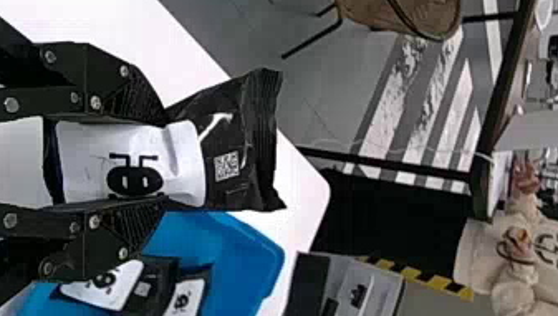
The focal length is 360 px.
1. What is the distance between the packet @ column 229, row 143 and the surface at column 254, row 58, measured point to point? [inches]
59.2 inches.
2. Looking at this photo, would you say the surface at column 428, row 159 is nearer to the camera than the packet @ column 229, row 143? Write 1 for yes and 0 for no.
0
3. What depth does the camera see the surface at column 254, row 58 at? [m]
1.608 metres.
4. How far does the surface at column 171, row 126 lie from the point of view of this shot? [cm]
16.0 centimetres.
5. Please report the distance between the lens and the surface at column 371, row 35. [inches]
94.2 inches.
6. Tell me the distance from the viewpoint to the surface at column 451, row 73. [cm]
378.7 centimetres.
